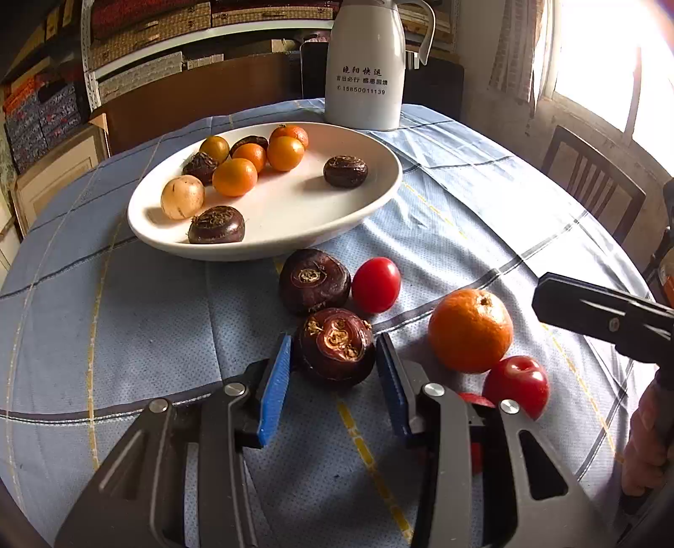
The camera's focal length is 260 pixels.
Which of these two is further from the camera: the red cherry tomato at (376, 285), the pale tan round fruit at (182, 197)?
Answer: pale tan round fruit
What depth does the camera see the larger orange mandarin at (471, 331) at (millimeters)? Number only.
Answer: 106
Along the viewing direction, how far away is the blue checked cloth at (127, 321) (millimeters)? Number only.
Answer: 138
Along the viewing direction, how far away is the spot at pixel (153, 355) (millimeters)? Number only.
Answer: 126
